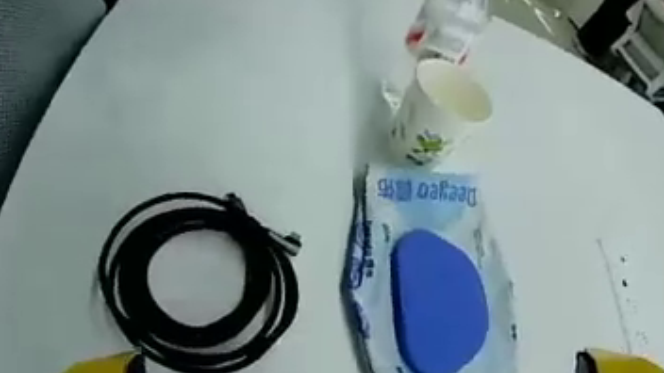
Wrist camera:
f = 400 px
To centre the paper cup in the photo, should the camera be panned left or right?
Options: right | left
right

Which is safer from a crop that removes the bottom part of the photo, the bottle at column 455, row 12 or the paper cup?
Options: the bottle | the paper cup
the bottle

Which way should the paper cup slide to get closer to the centre of the photo, right or left?
Options: left | right
left

